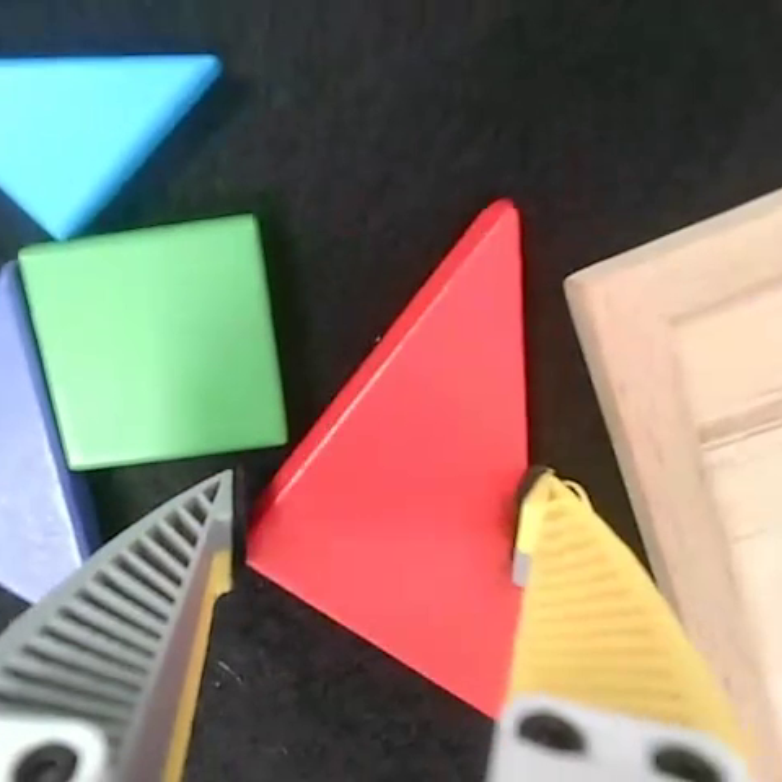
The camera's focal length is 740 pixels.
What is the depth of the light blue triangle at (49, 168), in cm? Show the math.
Physical size ~ 2.2 cm
Opposite edges: (47, 57), (51, 234)
Size in pixels = sqrt((51 - 47)**2 + (234 - 57)**2) = 177 px
Depth = focal length * physical size / size in pixels = 740 * 2.2 / 177 = 9.2 cm
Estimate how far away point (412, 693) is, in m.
0.131
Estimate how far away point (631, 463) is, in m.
0.114
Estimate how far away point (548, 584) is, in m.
0.099
